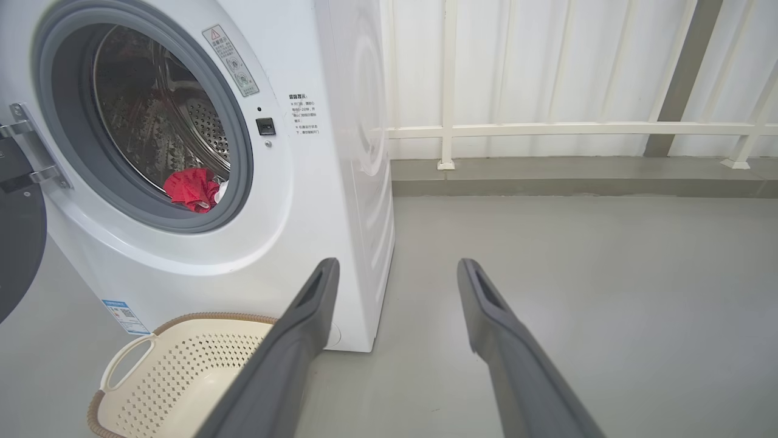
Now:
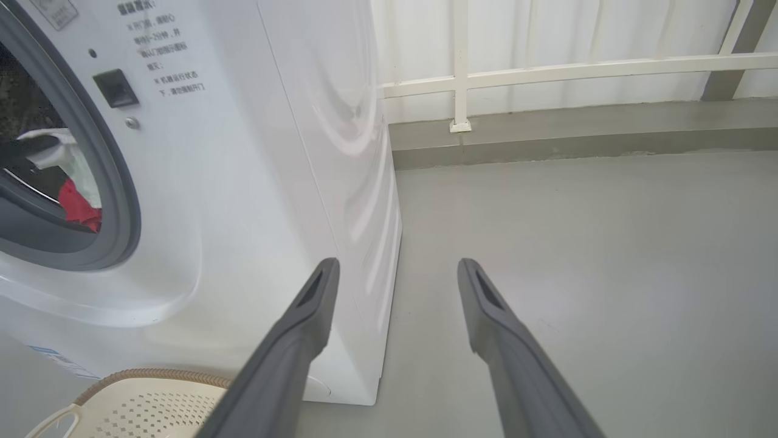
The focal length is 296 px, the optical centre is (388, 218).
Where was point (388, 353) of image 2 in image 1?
[380, 325]
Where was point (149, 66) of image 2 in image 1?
[295, 120]
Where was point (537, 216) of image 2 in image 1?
[501, 237]
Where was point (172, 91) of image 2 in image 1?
[303, 132]
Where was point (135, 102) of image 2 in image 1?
[274, 134]
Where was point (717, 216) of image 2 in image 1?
[639, 243]
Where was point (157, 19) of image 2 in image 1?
[306, 102]
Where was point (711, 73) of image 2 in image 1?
[649, 135]
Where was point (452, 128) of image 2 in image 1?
[439, 166]
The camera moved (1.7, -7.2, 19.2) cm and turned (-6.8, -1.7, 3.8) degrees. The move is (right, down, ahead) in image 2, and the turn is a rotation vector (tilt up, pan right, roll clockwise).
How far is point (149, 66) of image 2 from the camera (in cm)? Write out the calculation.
Match in image 1: (295, 120)
Lens distortion: too large to triangulate
Estimated depth ~ 15.4 cm
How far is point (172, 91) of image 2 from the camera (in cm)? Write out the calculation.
Match in image 1: (303, 132)
Lens distortion: small
Without the rotation = (303, 132) rotated by (6.8, 1.7, -3.8) degrees = (302, 99)
Disparity in x = 302 - 172 = 130 px
Pixels from centre = 302 - 388 = -86 px
Depth = (focal length * move right - pixels from centre * move ahead) / disparity = (296 * 1.7 - (-86) * 19.2) / 130 = (503.2 - (-1651.2)) / 130 = 2154.4 / 130 = 16.6 cm
